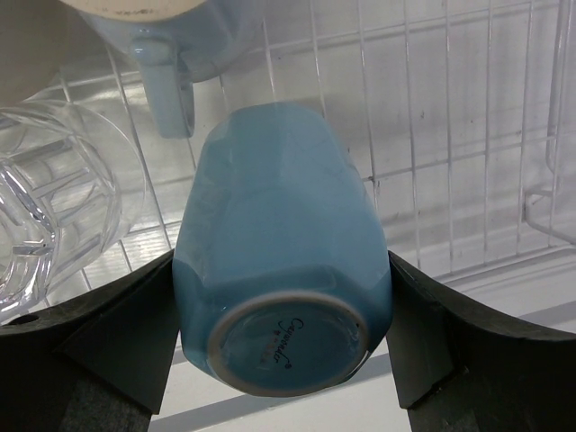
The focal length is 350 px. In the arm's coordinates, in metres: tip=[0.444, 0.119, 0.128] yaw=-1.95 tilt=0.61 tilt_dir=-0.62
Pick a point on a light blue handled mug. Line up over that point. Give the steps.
Light blue handled mug: at (283, 285)
Going straight down, the gripper lands at: (282, 258)
Error right in the image ≈ -0.006 m
Error up in the image ≈ 0.013 m, ignoring height (the point only appears below the landing spot because of the viewpoint)
Image right, in the arm's axes = (cos(yaw), sin(yaw)) = (cos(-1.95), sin(-1.95)) = (-0.370, -0.929)
Image up, in the arm's axes = (-sin(yaw), cos(yaw)) = (0.929, -0.370)
Move = error right × image right + error up × image up = -0.006 × (-0.370, -0.929) + 0.013 × (0.929, -0.370) = (0.014, 0.001) m
Goal = tip + move = (0.444, 0.119) + (0.014, 0.001) = (0.458, 0.120) m
Distance to move = √(0.014² + 0.001²) = 0.014 m
Lined up before the move (within 0.02 m)? 0.014 < 0.02, so yes
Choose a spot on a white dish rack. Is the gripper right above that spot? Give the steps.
White dish rack: at (446, 96)
Going straight down, the gripper lands at: (282, 258)
Error right in the image ≈ 0.134 m
Error up in the image ≈ 0.069 m
Image right, in the arm's axes = (cos(yaw), sin(yaw)) = (cos(-1.95), sin(-1.95)) = (-0.370, -0.929)
Image up, in the arm's axes = (-sin(yaw), cos(yaw)) = (0.929, -0.370)
Move = error right × image right + error up × image up = 0.134 × (-0.370, -0.929) + 0.069 × (0.929, -0.370) = (0.015, -0.150) m
Goal = tip + move = (0.444, 0.119) + (0.015, -0.150) = (0.459, -0.031) m
Distance to move = √(0.015² + (-0.150)²) = 0.151 m
Lined up (within 0.02 m)? 0.151 ≥ 0.02, so no
